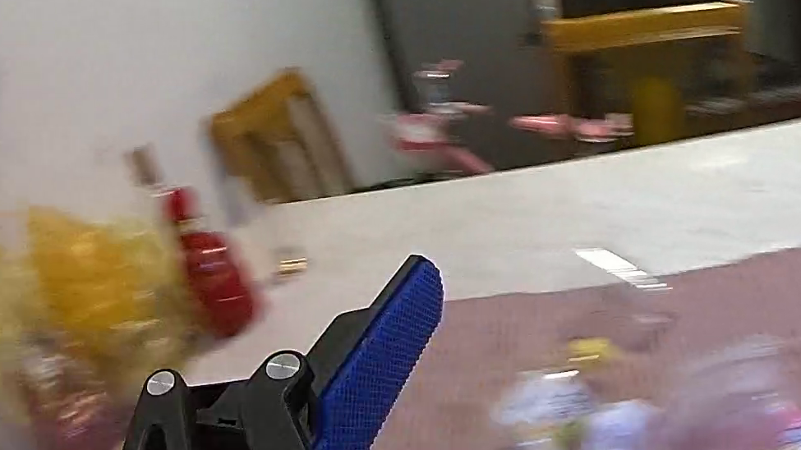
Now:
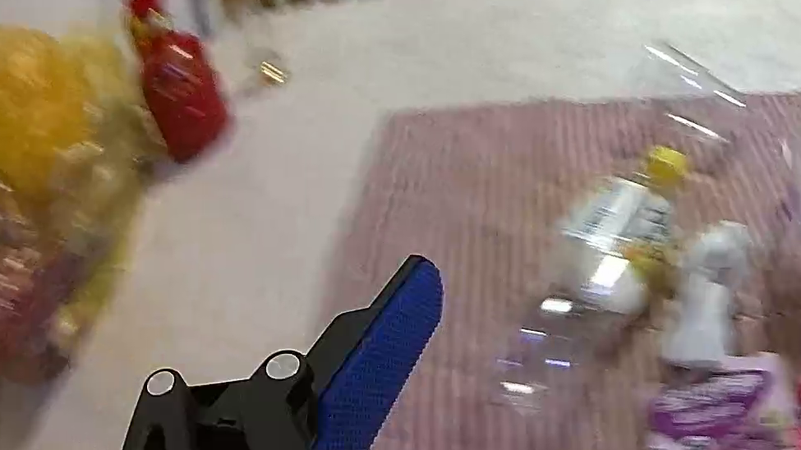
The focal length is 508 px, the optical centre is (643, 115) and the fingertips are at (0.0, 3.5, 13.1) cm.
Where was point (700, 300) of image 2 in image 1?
out of view
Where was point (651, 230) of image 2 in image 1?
[568, 408]
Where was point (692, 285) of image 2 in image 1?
out of view
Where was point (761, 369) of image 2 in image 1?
out of view
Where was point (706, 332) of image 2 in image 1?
out of view
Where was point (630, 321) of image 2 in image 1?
out of view
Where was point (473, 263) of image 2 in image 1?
[440, 430]
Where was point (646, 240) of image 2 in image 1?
[563, 417]
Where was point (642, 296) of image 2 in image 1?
out of view
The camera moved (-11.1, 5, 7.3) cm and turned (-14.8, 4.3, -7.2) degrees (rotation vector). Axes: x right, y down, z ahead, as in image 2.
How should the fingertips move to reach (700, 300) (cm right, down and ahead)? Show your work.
In image 1: out of view, so can't triangulate
Estimated depth: about 24.3 cm
Right of the camera: about 2.9 cm
Down from the camera: about 9.4 cm
Offset = (right, down, depth) - fingertips = (2.9, 9.4, 24.3) - (0.0, 3.5, 13.1) = (2.9, 5.9, 11.2) cm
Between the fingers? no
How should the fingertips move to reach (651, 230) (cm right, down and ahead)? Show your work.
In image 1: (568, 408)
Lens distortion: too large to triangulate
Estimated depth: about 27.9 cm
Right of the camera = (x - centre x) * depth / focal length = (651 - 643) * 27.9 / 508 = 0.4 cm
Down from the camera = (y - centre y) * depth / focal length = (230 - 115) * 27.9 / 508 = 6.3 cm
Offset = (right, down, depth) - fingertips = (0.4, 6.3, 27.9) - (0.0, 3.5, 13.1) = (0.4, 2.8, 14.8) cm
Between the fingers? no
